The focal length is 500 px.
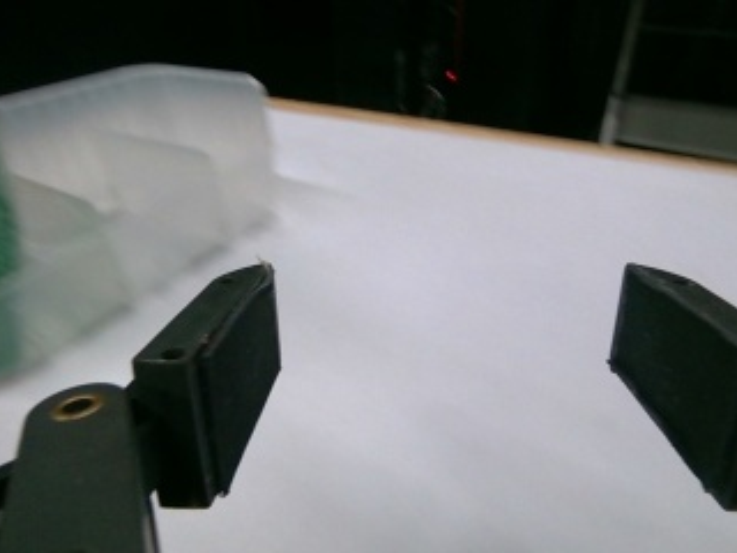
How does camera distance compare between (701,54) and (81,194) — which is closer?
(81,194)

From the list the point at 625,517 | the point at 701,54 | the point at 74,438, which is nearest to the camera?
the point at 74,438

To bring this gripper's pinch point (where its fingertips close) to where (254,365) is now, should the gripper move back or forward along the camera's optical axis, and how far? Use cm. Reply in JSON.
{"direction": "back", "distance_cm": 2.3}

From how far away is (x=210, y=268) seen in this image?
325mm

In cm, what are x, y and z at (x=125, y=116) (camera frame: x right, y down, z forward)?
(-18.2, -12.0, 38.7)

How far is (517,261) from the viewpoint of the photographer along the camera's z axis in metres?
0.309

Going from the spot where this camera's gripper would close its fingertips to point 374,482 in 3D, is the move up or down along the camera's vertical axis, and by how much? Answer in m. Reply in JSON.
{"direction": "down", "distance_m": 0.074}

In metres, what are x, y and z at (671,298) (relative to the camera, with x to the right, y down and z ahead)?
(0.051, 0.004, 0.081)

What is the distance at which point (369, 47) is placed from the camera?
1.572 m

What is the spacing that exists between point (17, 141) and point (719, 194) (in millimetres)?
497

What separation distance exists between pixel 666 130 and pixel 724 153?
0.603ft

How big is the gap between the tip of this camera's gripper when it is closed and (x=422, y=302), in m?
0.171

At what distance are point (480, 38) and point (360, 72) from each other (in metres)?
0.510

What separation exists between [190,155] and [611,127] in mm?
1575

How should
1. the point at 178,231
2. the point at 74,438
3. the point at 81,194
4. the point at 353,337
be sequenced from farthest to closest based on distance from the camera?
the point at 81,194
the point at 178,231
the point at 353,337
the point at 74,438

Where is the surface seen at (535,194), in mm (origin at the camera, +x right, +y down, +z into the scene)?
(130, -64, 382)

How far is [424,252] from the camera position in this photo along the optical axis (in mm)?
324

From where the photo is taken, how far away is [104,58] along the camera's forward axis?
4.057ft

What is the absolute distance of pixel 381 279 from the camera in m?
0.302

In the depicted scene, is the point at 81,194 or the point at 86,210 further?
the point at 81,194

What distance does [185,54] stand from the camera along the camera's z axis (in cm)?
142.1

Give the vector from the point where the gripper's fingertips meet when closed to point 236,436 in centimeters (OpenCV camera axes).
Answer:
(-3.7, 1.9, -3.1)

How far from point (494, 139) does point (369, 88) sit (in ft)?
4.156

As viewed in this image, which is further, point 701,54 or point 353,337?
point 701,54

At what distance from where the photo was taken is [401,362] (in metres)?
0.246

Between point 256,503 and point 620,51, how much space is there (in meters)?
1.676

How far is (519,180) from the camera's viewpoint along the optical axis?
404mm
